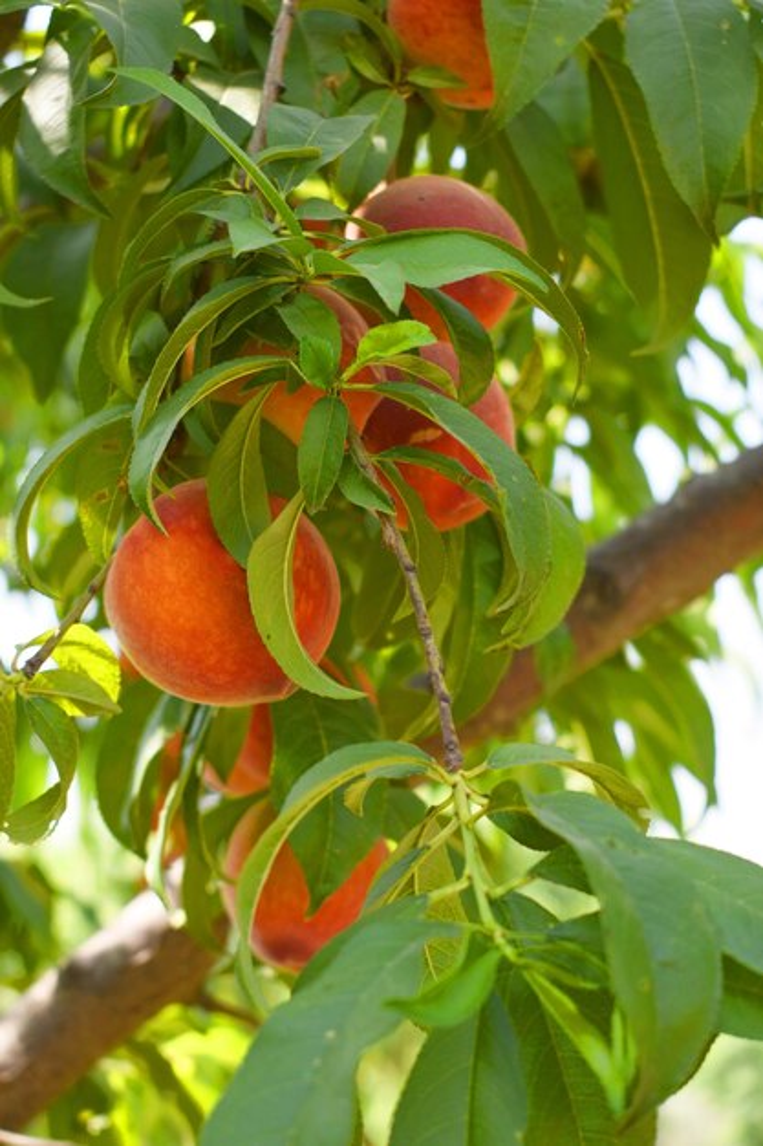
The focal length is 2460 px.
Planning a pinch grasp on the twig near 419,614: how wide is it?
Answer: About 0.003 metres.
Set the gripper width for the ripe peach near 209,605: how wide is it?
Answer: About 0.068 metres.
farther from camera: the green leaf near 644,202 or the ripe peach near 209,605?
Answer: The green leaf.
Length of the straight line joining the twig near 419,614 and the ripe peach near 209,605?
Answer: About 0.094 metres.
